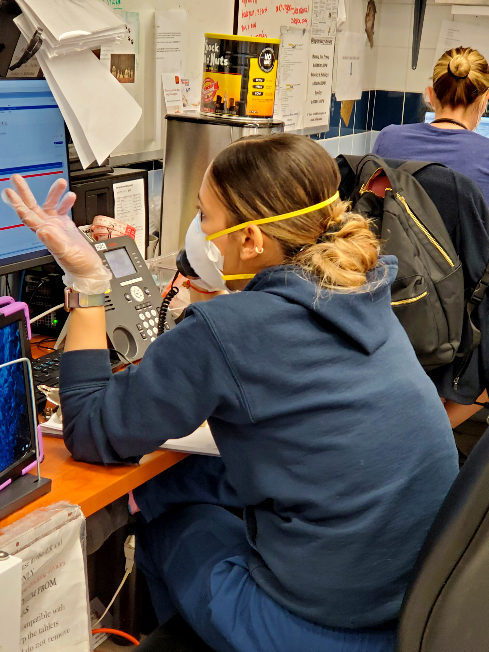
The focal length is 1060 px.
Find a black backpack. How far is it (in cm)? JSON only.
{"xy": [416, 257], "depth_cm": 188.8}
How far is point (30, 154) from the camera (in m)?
1.604
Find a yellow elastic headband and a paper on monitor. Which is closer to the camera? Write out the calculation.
Yellow elastic headband: pixel (272, 219), depth: about 135.3 cm
Paper on monitor: pixel (89, 101), depth: about 171.8 cm
Comparison: 135.3 < 171.8
Answer: yellow elastic headband
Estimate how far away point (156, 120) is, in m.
2.120
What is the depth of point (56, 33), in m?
1.636
